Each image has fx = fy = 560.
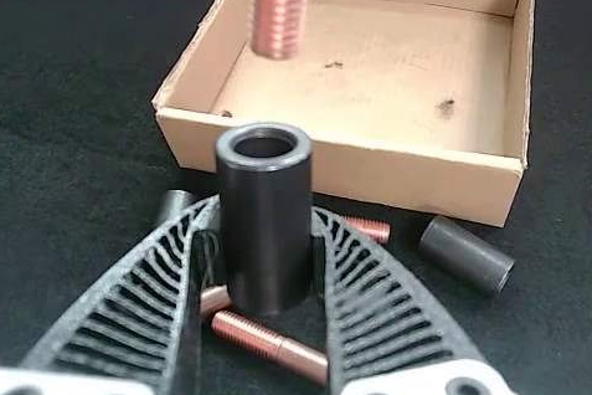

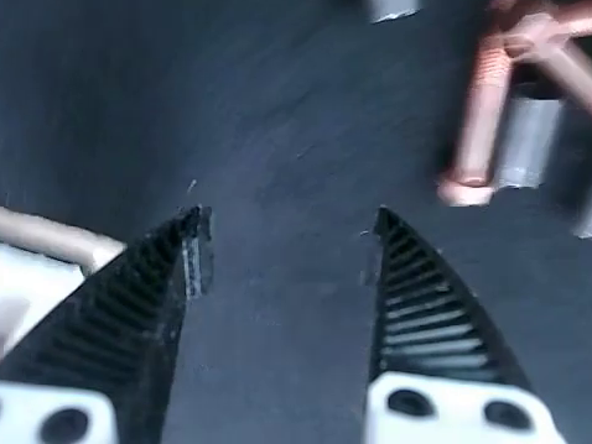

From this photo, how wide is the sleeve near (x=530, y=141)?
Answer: 1.9 centimetres
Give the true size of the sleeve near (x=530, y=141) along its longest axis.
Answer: 3.4 centimetres
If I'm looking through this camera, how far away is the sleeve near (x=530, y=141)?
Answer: 19.7 centimetres
